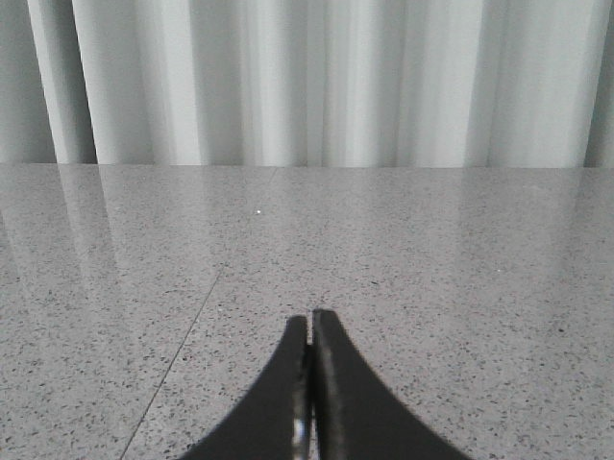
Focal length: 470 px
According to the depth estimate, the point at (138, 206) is 54.1 cm from the camera.
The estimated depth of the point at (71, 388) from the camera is 25.9 cm.
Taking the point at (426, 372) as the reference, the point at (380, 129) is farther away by 42.8 cm.
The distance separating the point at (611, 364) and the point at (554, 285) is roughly 9.4 cm.
